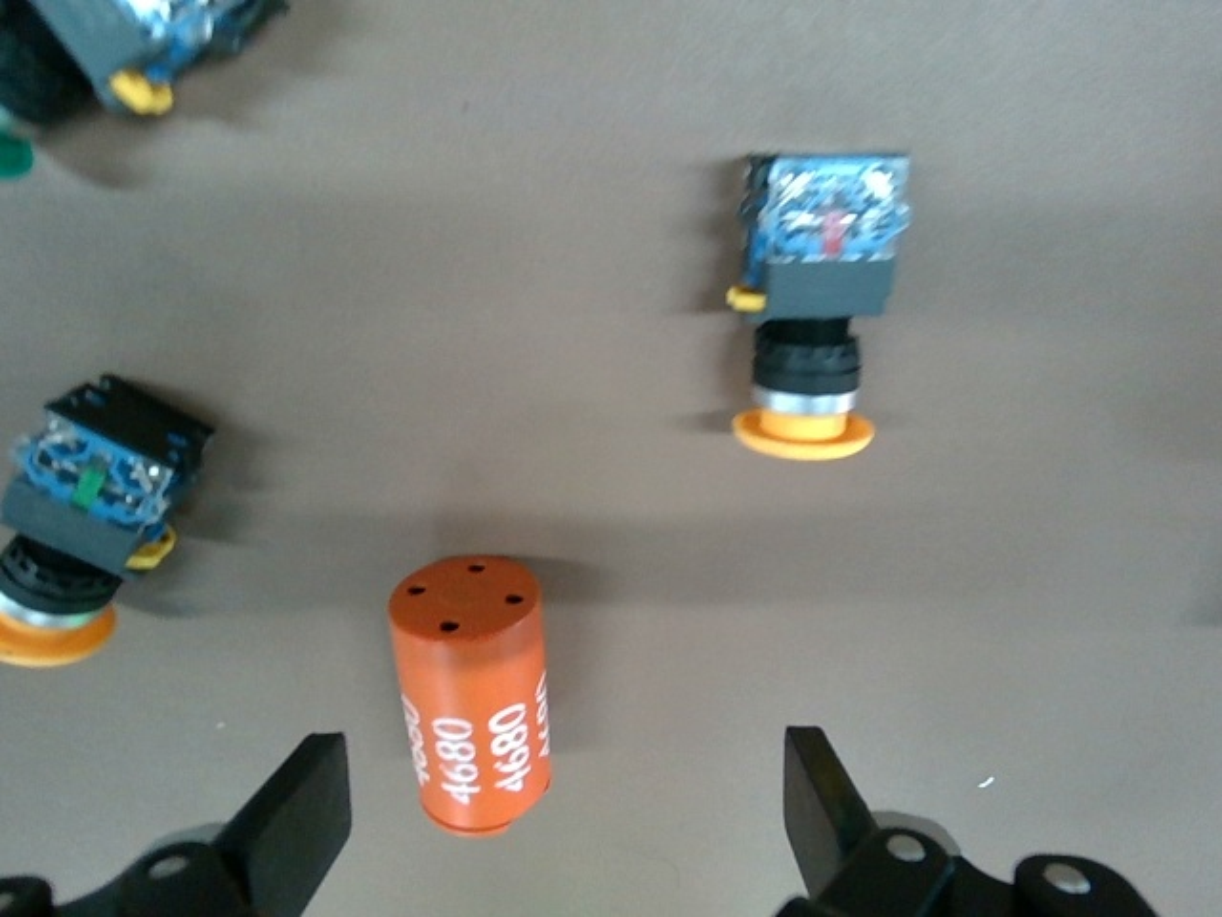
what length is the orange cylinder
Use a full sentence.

The maximum extent of the orange cylinder is roughly 0.090 metres.

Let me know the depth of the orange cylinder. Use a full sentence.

The distance between the lens and the orange cylinder is 0.217 metres.

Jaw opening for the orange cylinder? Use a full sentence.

The true width of the orange cylinder is 0.042 metres.

